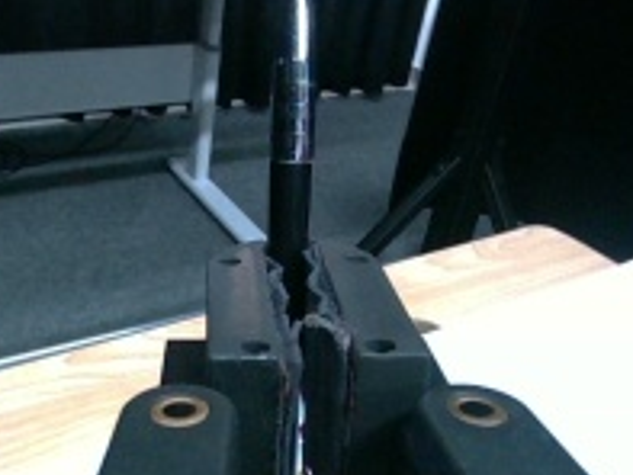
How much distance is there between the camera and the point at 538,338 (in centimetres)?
49.2

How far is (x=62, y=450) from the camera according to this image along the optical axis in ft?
1.168

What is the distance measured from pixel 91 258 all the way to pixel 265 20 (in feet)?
3.647

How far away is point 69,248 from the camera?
5.154ft

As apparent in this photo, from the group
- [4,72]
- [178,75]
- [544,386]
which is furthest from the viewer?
[178,75]

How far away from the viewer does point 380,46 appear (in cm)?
264.4

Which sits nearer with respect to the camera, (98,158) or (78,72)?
(78,72)

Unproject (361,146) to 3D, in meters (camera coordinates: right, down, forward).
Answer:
(0.136, -0.294, 2.325)

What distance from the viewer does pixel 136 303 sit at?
1.449 metres

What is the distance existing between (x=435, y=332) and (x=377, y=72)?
7.610 ft

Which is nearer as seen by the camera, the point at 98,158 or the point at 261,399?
the point at 261,399

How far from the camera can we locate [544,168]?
4.556ft

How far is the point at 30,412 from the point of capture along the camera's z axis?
37.5 centimetres

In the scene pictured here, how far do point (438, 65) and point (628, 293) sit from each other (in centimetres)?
106.5

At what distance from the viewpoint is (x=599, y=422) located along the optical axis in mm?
431

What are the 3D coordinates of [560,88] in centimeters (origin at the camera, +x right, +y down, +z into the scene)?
(42.7, -26.4, 132.7)

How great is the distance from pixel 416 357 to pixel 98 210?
1.756m
